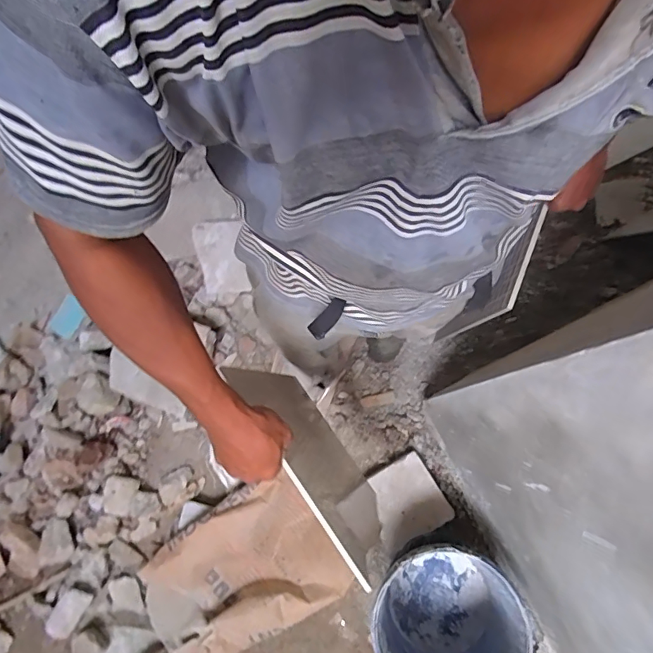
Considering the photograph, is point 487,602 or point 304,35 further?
point 487,602

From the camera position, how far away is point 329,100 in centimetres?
25.1

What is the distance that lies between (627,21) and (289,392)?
3.681 feet

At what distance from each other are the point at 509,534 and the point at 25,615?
1.289 meters

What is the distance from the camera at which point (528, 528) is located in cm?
85.1

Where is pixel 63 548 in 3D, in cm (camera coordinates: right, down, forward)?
(-69.5, 59.0, 126.0)

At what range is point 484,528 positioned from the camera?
1218 millimetres

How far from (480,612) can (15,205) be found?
1801 mm

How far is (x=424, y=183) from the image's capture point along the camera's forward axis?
30.6 centimetres

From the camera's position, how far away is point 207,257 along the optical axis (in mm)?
1347

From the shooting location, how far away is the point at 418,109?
25.6 cm

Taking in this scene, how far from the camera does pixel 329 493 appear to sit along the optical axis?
126.6 centimetres

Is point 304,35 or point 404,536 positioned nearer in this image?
point 304,35

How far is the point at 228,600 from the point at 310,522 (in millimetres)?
283

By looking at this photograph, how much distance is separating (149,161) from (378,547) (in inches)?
44.85

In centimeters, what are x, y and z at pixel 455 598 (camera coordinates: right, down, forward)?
(34.0, 71.4, 122.8)

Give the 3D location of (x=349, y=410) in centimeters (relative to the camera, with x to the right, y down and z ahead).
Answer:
(6.7, 24.2, 136.6)

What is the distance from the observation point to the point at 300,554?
1262 mm

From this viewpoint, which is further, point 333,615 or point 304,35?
point 333,615

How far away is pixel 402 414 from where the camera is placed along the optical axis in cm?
131.3

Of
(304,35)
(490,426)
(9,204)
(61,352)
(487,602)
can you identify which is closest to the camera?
(304,35)

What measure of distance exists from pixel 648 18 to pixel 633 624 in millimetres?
685

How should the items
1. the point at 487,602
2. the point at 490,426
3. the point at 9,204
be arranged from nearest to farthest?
1. the point at 490,426
2. the point at 487,602
3. the point at 9,204
